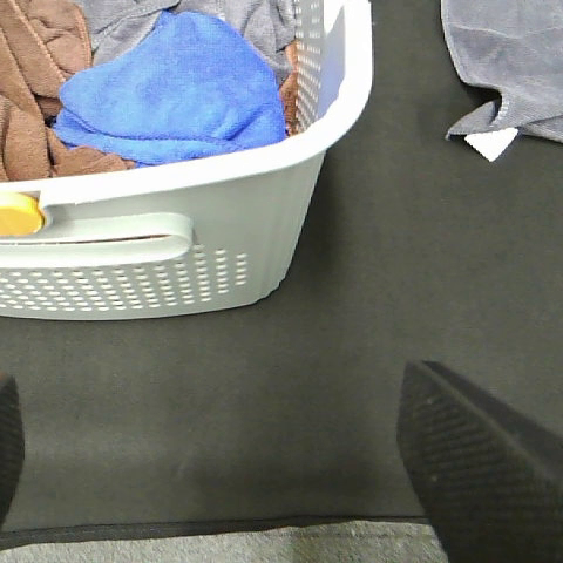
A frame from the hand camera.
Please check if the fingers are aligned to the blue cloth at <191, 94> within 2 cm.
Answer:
nope
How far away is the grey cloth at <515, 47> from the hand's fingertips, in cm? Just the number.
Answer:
43.1
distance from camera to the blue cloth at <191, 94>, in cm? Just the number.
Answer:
36.5
